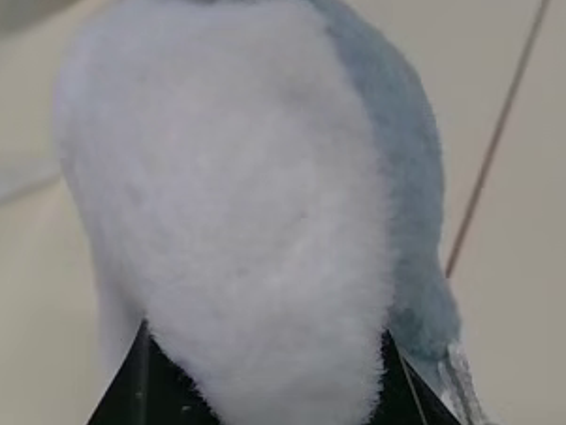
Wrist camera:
the point at (192, 249) z distance from camera = 7 cm
est. distance the point at (408, 316) to the point at (501, 160) = 12 cm
the point at (170, 40) camera depth = 8 cm
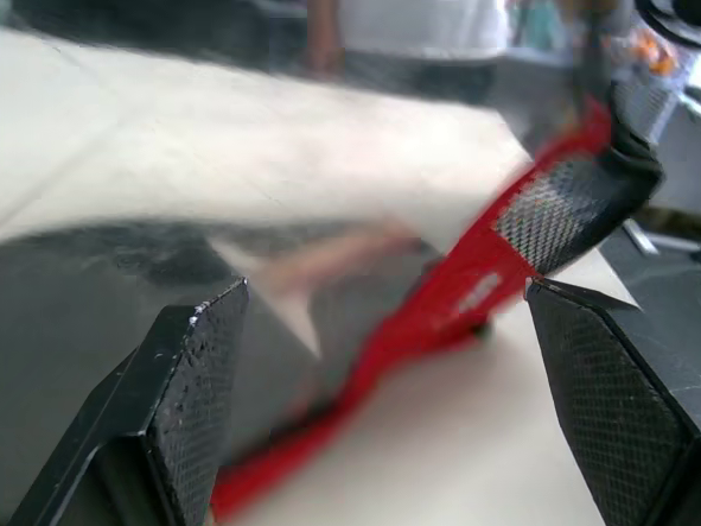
the point at (356, 50) z distance from camera = 90 cm
est. distance the point at (394, 196) to the point at (195, 521) = 31 cm
the point at (367, 61) camera depth = 90 cm
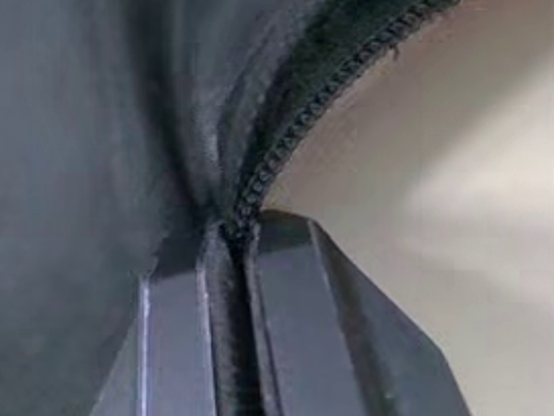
the point at (534, 272) z distance from camera = 11 cm
est. distance the point at (532, 228) to the point at (390, 167) = 2 cm
the point at (96, 169) camera depth = 11 cm
